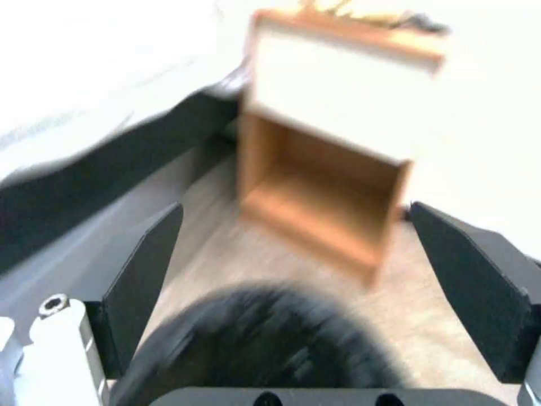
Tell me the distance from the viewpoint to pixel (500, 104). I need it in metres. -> Roughly 0.698 metres.
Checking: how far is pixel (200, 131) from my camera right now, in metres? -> Roughly 0.664 metres.
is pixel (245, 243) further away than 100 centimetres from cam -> No.
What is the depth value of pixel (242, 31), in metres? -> Roughly 0.511 metres.
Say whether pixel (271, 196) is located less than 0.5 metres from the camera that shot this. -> No.
